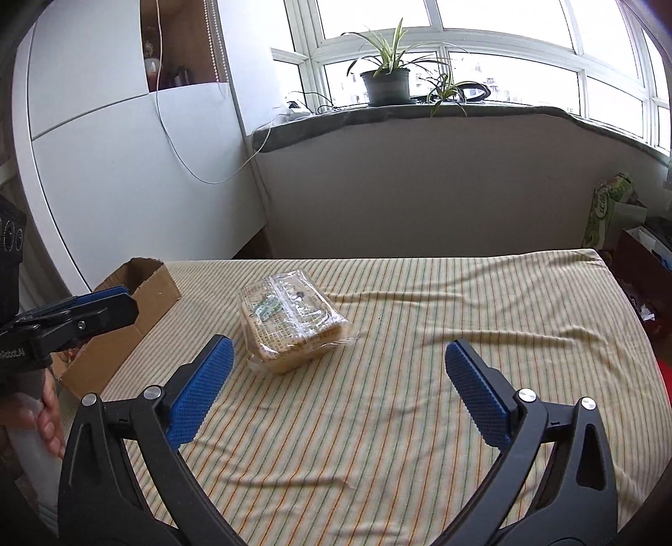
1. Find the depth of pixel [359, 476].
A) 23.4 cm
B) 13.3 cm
B
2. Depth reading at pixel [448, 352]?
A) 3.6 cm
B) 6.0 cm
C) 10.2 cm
C
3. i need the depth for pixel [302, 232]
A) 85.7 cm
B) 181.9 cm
A
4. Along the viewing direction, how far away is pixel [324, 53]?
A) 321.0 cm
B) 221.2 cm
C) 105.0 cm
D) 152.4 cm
C
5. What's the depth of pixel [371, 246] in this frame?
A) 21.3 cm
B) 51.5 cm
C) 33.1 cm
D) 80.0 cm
D
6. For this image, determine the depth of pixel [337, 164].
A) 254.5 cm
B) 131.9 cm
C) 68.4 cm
C
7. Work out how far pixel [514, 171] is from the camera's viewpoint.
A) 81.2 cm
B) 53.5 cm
B
